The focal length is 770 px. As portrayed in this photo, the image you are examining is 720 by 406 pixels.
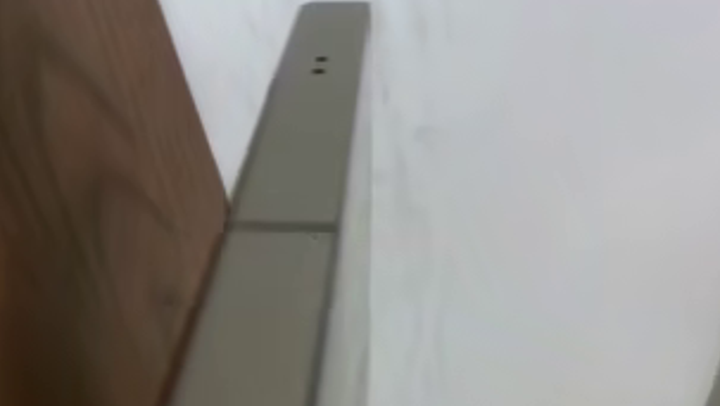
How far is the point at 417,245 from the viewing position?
0.555m

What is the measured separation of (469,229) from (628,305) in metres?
0.119

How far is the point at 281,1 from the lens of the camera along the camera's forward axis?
449 millimetres

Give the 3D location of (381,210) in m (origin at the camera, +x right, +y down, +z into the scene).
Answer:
(0.013, 0.006, 0.541)

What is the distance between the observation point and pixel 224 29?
0.477m

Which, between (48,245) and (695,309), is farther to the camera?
(695,309)

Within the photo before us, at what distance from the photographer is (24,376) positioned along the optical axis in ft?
1.329

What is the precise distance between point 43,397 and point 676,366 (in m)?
0.426

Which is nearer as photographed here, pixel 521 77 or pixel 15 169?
pixel 15 169

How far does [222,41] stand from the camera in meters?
0.484

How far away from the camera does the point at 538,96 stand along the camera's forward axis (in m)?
0.439

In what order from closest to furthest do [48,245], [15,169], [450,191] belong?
[15,169] < [48,245] < [450,191]

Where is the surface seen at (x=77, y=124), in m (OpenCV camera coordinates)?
(-0.157, -0.043, 0.422)

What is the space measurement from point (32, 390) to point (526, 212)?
31.6 cm

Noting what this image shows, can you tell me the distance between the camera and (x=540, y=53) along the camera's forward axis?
0.420 m

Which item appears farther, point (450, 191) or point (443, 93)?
point (450, 191)

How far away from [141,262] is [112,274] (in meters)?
0.030

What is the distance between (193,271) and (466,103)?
9.15 inches

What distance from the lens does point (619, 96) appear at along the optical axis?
424mm

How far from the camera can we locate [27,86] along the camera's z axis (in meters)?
0.386

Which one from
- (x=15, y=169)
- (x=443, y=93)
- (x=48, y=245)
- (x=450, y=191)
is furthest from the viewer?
(x=450, y=191)

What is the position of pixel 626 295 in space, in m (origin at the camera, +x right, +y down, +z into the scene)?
(0.175, 0.063, 0.522)

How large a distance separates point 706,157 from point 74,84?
34.3 centimetres
